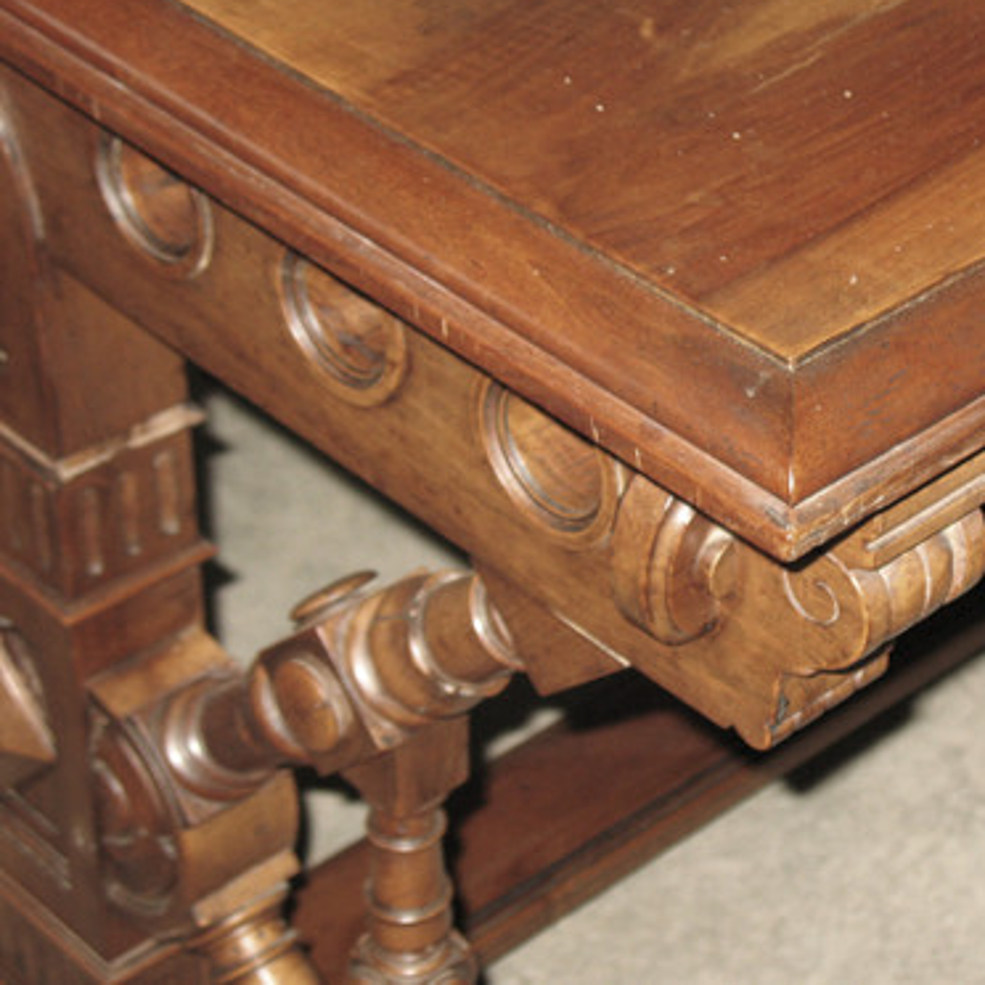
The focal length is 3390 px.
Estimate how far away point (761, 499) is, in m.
1.03
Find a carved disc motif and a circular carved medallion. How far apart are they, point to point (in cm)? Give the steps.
Carved disc motif: pixel (549, 469), depth ≈ 118.4 cm
Circular carved medallion: pixel (342, 334), depth ≈ 124.2 cm
Difference across the image ≈ 9.3 cm
Depth difference = 124.2 - 118.4 = 5.8 cm
Straight-line distance = √(difference across the image² + depth difference²) = √(9.3² + 5.8²) = 11.0 cm
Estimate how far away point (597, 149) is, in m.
1.12
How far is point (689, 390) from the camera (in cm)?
103.8
